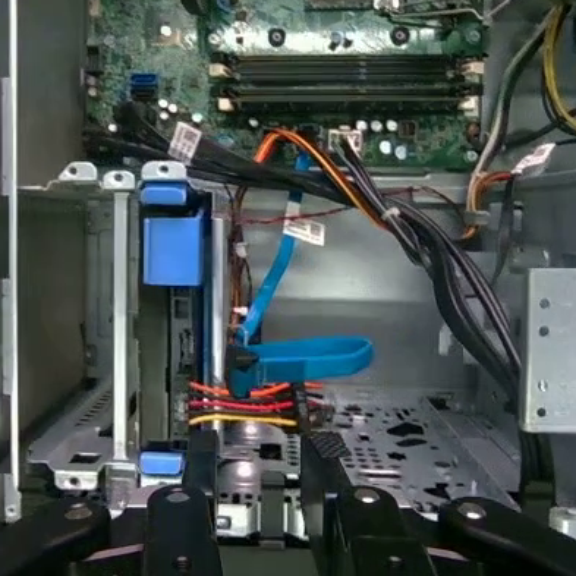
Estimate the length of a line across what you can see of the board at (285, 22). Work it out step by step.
Real span ≈ 24.2 cm
Edge pixels: (90, 22), (480, 22)
Apparent span = 480 - 90 = 390 px
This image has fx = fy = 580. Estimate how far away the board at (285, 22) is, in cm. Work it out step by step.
Distance = focal length × real span / apparent span = 580 × 24.2 / 390 = 36.0 cm
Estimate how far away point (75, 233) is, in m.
0.363
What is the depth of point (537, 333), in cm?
21.2
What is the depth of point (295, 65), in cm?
35.5
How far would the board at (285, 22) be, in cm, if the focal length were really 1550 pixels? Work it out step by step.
Distance = focal length × real span / apparent span = 1550 × 24.2 / 390 = 96.2 cm
